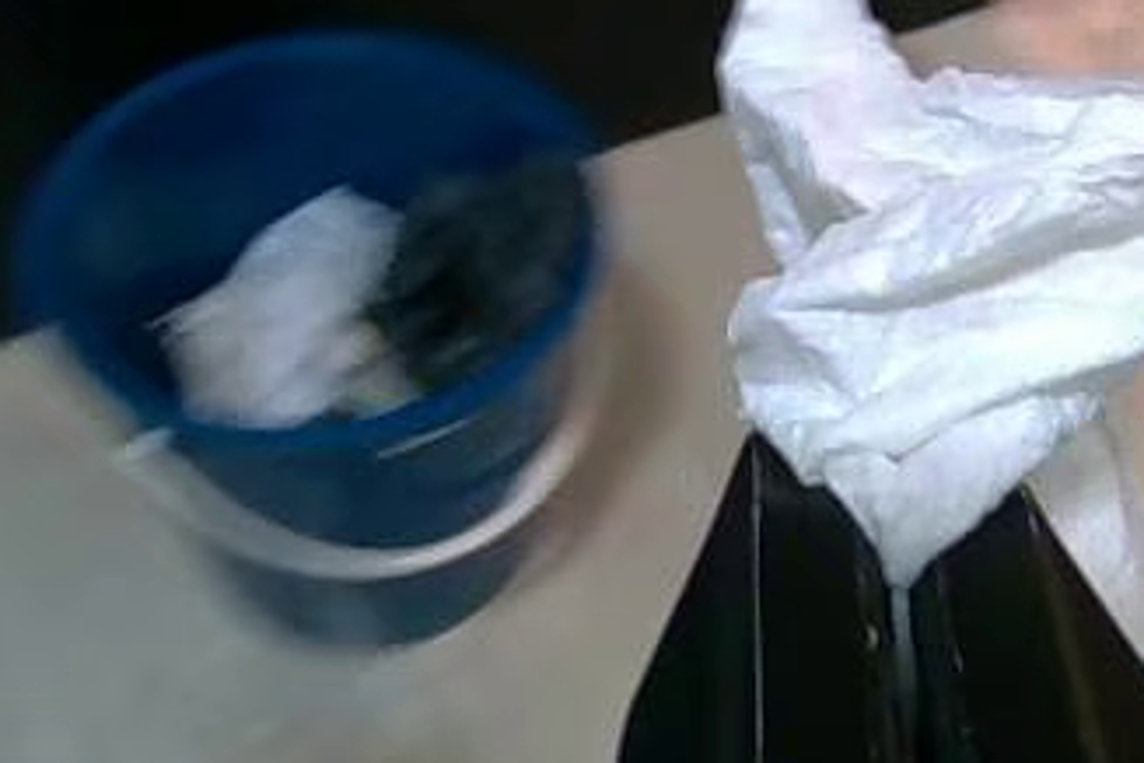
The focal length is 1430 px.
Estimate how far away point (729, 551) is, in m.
0.081
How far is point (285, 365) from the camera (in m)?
0.825
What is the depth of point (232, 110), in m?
0.848
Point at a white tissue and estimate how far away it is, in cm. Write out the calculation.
Position in the image: (271, 348)
Edges: (167, 319), (366, 303)
Size in the image = √((366 - 167)² + (319 - 303)²) = 200 px
True size ≈ 12.1 cm
Depth = focal length · true size / size in the image = 1430 · 12.1 / 200 = 86.5 cm
